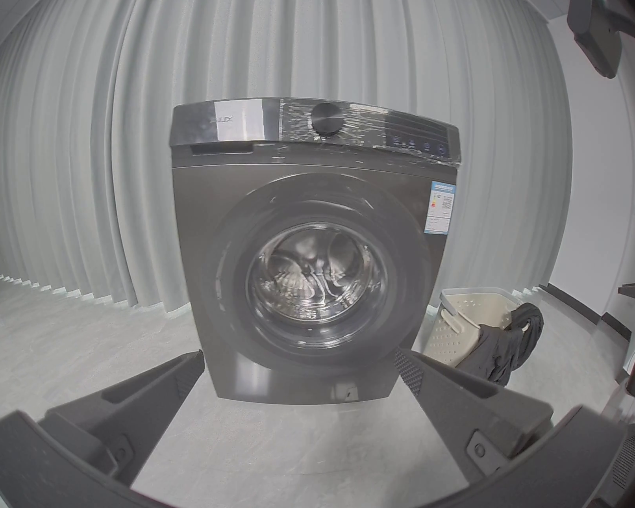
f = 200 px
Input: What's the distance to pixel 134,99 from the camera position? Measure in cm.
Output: 58.0 cm
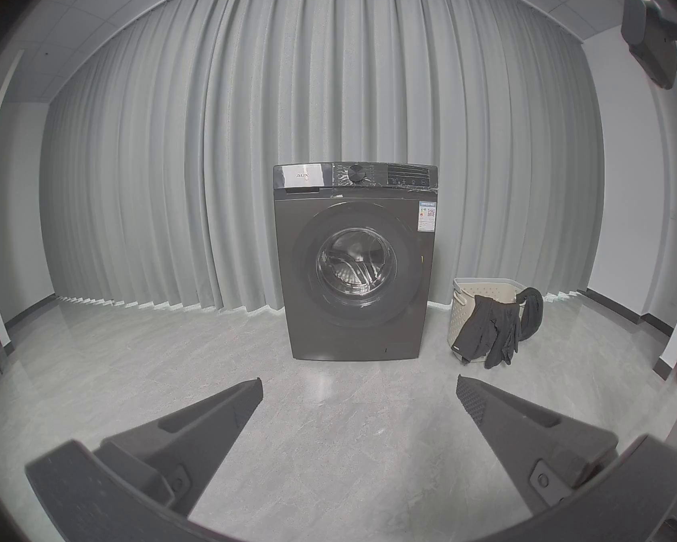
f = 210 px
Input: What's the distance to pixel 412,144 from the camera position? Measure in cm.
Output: 113.2 cm
